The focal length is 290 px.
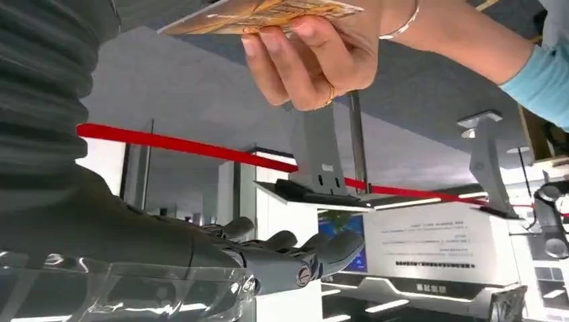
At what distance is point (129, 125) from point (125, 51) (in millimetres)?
1251

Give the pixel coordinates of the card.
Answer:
(262,13)

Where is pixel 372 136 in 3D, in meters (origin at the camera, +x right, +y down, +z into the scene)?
(1.019, -0.312, 3.367)

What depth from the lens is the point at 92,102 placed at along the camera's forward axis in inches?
94.28

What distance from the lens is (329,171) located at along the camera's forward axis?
4.224 feet

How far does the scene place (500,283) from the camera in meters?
5.87

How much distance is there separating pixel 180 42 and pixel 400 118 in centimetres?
212.8

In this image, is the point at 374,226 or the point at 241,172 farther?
the point at 374,226

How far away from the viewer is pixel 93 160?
2855 mm

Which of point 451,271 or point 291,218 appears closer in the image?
point 291,218

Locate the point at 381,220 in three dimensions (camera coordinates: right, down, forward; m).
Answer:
(2.671, 1.578, 8.018)

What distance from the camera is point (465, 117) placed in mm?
2873

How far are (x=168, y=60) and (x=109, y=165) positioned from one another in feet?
5.24

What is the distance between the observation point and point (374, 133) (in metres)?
3.27

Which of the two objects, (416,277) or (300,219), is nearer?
(300,219)

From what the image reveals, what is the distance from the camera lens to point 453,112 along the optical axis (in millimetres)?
2755

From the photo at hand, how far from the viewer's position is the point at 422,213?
7237 millimetres

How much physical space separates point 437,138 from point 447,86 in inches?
52.20
